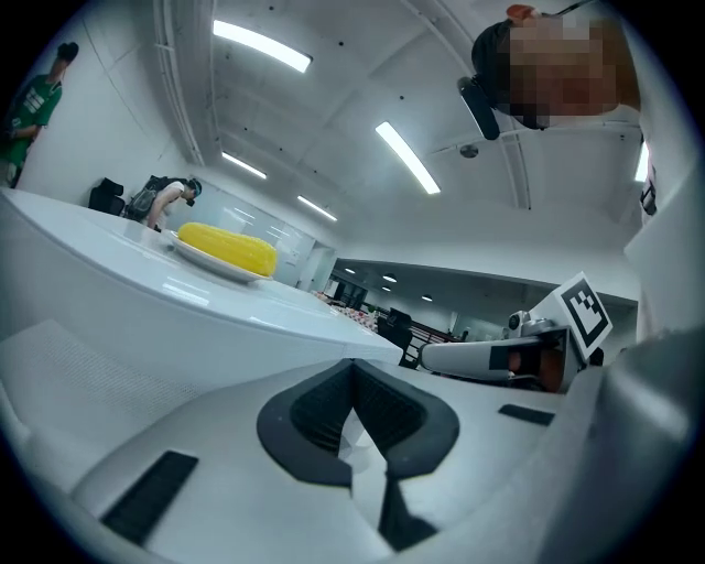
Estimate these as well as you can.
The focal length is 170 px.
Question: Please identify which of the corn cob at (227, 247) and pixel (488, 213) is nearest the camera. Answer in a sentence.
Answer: The corn cob at (227, 247) and pixel (488, 213) differ in depth, and the closer of them is the corn cob at (227, 247).

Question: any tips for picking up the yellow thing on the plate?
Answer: grip across its narrow middle, gently

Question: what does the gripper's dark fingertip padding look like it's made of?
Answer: It looks like a soft black rubber or similar flexible material.

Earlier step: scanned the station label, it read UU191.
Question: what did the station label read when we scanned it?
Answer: The station label read UU191.

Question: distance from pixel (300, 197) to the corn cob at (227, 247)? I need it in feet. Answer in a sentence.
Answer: The estimated distance from the corn cob at (227, 247) to pixel (300, 197) is 15.0 ft.

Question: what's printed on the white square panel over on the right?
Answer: It has a black and white blocky fiducial-style marker on it.

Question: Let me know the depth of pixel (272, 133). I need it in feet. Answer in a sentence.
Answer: From the viewpoint of this photo, pixel (272, 133) is 9.8 ft away.

